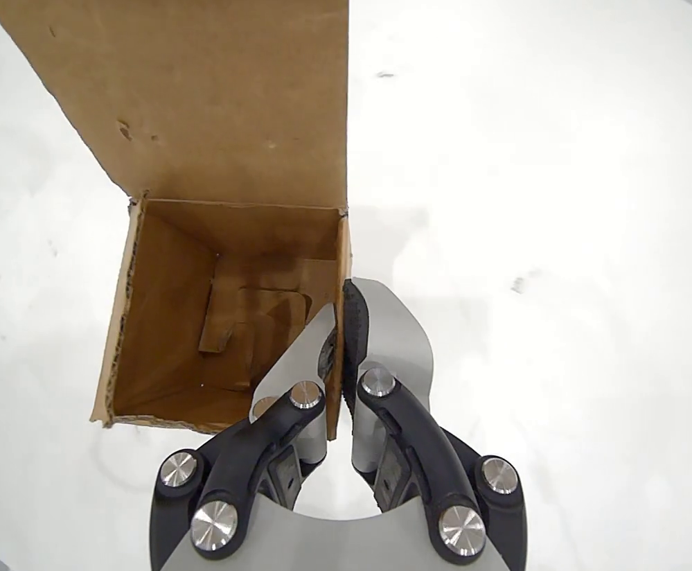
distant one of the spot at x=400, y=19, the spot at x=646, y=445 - the spot at x=400, y=19
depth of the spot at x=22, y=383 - 23.1 cm
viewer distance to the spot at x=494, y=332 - 20.3 cm
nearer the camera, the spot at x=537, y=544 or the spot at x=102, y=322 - the spot at x=537, y=544
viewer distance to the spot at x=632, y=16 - 21.1 cm
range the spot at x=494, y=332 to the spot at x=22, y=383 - 32.8 cm
